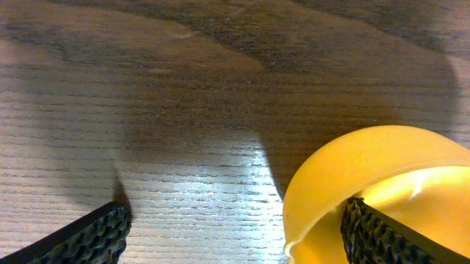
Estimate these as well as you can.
To line the tool tip up with the yellow bowl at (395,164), do you move up or down in the image? Up.
The yellow bowl sideways from the fingers: how far? Measure in m. 0.046 m right.
